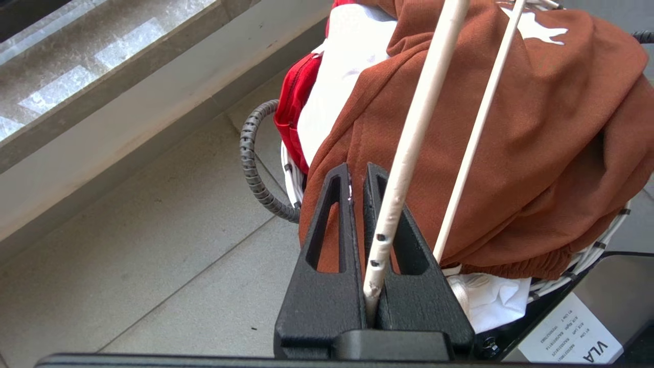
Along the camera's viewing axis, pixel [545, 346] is 40.0 centimeters out.
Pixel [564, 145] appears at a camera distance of 23.6 centimeters.
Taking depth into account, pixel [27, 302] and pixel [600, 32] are 92.6 centimeters apart.
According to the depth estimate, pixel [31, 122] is 39.7 centimeters from the camera.
